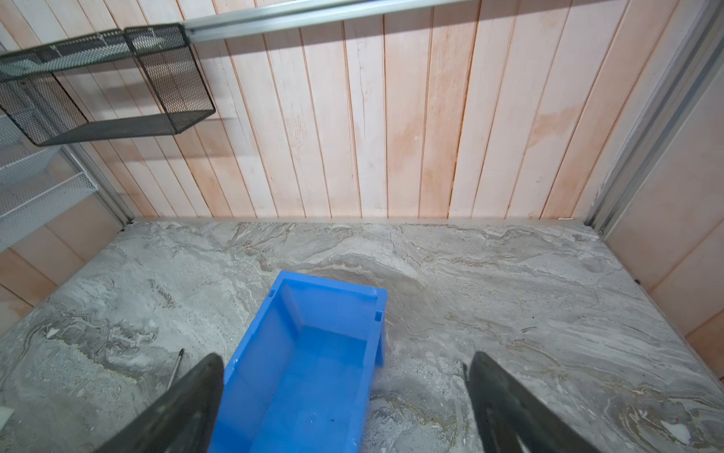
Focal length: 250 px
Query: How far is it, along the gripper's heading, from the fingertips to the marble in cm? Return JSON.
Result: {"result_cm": 24.5}
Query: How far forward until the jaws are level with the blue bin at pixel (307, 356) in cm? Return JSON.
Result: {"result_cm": 18.9}
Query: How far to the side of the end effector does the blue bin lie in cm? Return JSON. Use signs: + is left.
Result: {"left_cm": 5.3}
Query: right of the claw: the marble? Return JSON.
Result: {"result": true}
